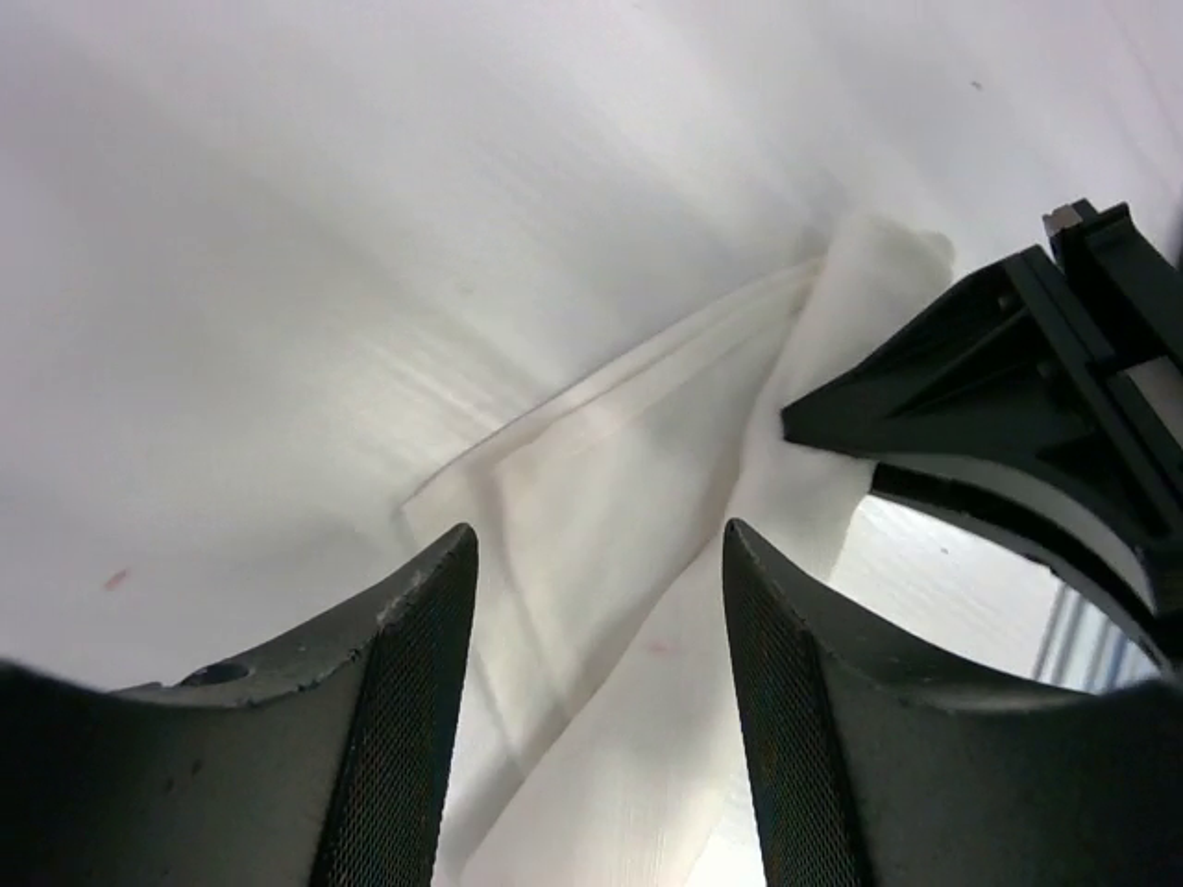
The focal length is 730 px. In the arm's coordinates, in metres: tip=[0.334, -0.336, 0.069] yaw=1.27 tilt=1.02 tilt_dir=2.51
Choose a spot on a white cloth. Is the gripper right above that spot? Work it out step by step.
White cloth: at (601, 756)
Where the gripper would land: (498, 526)
Offset right in the picture ≈ 0.029 m
Offset up in the picture ≈ -0.066 m
Picture right, in the arm's axes = (cos(yaw), sin(yaw)) = (cos(1.27), sin(1.27)) = (0.296, 0.955)
Picture up, in the arm's axes = (-sin(yaw), cos(yaw)) = (-0.955, 0.296)
Move = offset right × picture right + offset up × picture up = 0.029 × (0.296, 0.955) + (-0.066) × (-0.955, 0.296) = (0.072, 0.008) m
Goal = tip + move = (0.334, -0.336) + (0.072, 0.008) = (0.406, -0.328) m
Length of the move = √(0.072² + 0.008²) = 0.072 m
Lined up (within 0.02 m)? 0.072 ≥ 0.02, so no
